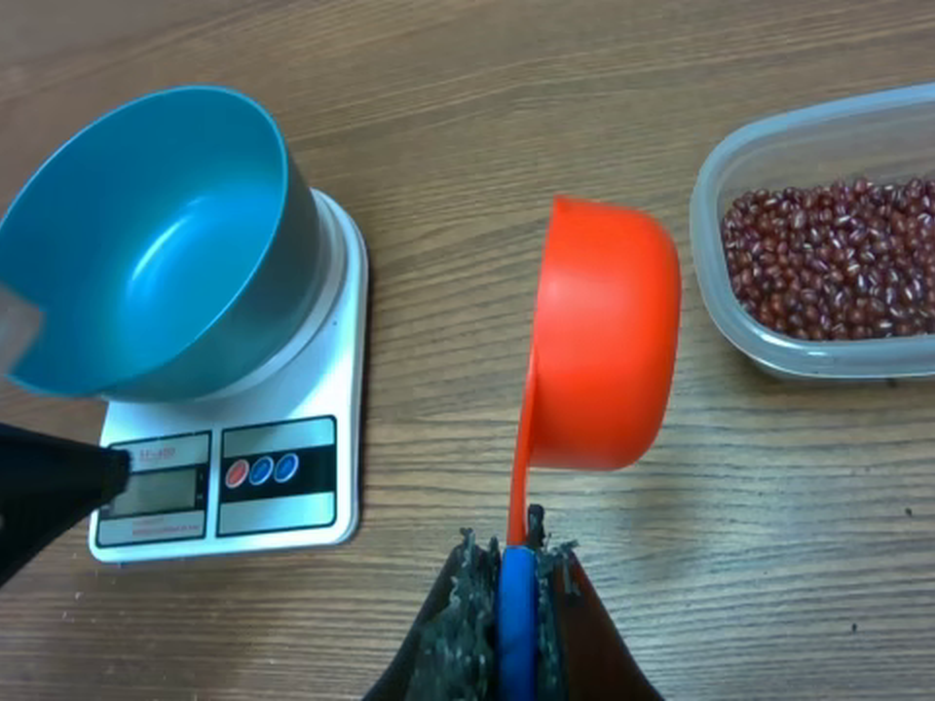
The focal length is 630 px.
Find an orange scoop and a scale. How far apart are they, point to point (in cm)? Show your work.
Orange scoop: at (608, 283), depth ~ 12.3 cm
Scale: at (246, 454), depth ~ 32.6 cm
Difference across the image ~ 17.6 cm
Depth difference = 32.6 - 12.3 = 20.3 cm
Straight-line distance = sqrt(difference across the image**2 + depth difference**2) = sqrt(17.6**2 + 20.3**2) = 26.9 cm
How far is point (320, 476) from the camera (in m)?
0.31
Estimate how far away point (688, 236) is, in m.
0.34
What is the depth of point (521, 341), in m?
0.34
